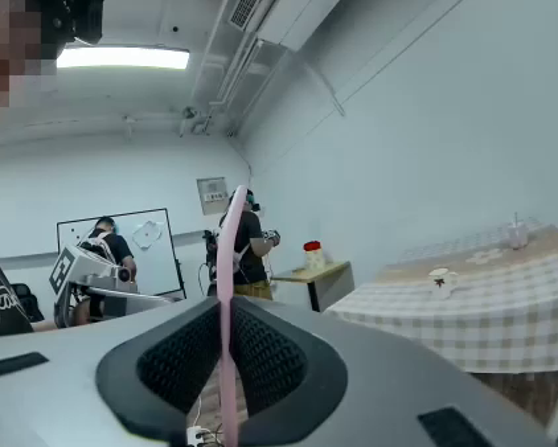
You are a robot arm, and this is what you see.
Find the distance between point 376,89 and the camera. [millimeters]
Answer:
Close to 1456 mm.
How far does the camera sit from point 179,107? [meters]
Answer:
That's 2.269 m.
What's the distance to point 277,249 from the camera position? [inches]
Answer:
Depth: 119.3 in.
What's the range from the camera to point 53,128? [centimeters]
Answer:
I'd say 138.5 cm.
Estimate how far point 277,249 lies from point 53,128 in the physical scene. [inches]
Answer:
Around 145.4 in.
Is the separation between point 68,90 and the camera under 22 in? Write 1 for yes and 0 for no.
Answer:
0
